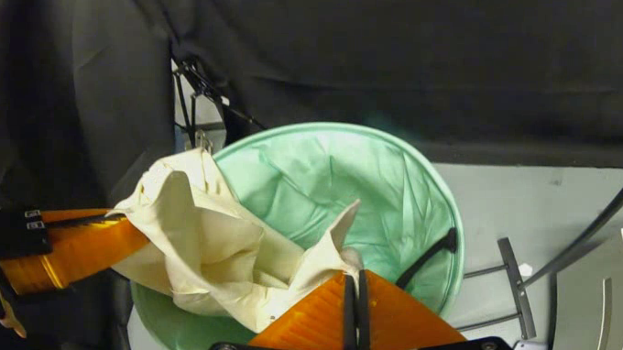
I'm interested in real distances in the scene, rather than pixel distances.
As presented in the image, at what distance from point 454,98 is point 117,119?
1.000 metres

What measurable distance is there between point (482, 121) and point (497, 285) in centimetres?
55.7

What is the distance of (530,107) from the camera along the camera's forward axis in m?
0.665

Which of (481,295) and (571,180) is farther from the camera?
(571,180)

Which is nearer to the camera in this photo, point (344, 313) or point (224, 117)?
point (344, 313)

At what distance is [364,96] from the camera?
80.9 cm

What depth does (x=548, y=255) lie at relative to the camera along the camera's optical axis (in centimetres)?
62.4

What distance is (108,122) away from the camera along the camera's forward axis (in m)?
0.715

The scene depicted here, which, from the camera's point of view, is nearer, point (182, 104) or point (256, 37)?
point (256, 37)

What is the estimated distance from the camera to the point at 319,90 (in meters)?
0.828

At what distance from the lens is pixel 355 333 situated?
0.100 m

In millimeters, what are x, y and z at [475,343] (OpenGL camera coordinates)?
(51, -68, -73)

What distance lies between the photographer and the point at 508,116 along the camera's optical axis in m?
0.725

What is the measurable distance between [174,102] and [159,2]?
37.3 centimetres

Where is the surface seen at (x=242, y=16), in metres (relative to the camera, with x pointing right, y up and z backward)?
(-0.198, 0.463, -0.653)

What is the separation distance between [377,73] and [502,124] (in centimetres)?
44.2

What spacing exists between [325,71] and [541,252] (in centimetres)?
88.1

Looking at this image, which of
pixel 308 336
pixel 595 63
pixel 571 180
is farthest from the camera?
pixel 571 180

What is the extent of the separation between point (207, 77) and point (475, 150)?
93.6 centimetres

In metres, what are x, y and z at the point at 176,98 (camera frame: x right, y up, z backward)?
(-0.466, 0.274, -0.887)

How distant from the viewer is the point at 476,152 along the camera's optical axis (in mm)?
890

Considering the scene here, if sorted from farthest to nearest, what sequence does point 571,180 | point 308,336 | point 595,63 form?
point 571,180, point 595,63, point 308,336

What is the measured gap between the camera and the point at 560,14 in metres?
0.392
